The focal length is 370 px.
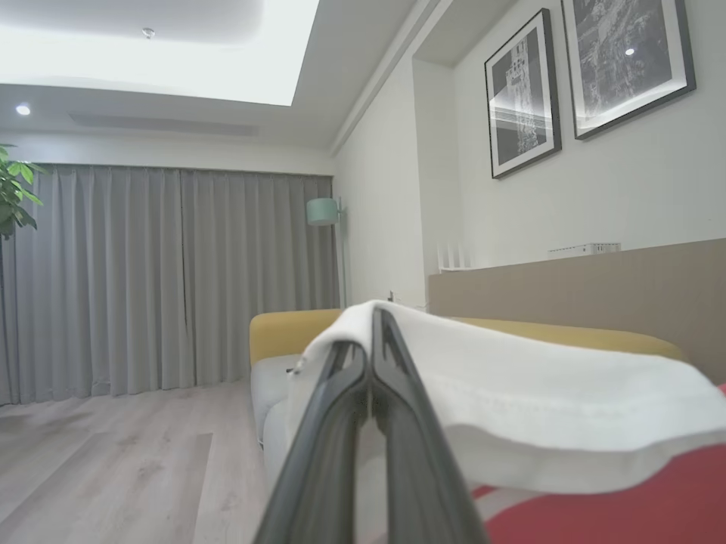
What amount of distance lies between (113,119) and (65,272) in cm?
140.2

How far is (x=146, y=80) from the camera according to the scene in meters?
2.716

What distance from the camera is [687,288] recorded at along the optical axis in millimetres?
844

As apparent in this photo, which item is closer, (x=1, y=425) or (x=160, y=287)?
(x=1, y=425)

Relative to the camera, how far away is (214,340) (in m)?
3.522

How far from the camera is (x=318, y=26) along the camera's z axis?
7.317 feet

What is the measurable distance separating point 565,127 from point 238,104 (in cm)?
254.4

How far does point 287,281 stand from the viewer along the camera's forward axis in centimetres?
379.4

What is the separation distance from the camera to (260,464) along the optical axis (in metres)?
1.720

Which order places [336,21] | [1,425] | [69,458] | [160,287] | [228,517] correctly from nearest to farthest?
1. [228,517]
2. [69,458]
3. [336,21]
4. [1,425]
5. [160,287]

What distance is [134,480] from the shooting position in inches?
62.54

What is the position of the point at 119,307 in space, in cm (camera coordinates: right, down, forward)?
(-219.8, 31.7, 328.5)

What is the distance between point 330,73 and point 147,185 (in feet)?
6.672

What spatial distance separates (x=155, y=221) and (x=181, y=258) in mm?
410

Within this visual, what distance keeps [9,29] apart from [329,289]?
2985 millimetres

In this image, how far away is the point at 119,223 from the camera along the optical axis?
3.348 m

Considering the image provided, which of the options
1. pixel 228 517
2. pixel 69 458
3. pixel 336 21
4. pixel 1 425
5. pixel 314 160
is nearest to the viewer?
pixel 228 517

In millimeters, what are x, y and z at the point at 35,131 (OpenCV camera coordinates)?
(-2872, -1234, 3177)

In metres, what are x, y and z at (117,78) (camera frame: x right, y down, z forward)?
(-1.771, -1.398, 2.662)

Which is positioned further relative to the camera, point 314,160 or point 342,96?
point 314,160

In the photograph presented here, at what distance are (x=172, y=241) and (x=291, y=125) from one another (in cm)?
155.3

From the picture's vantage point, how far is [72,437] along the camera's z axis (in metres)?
2.158
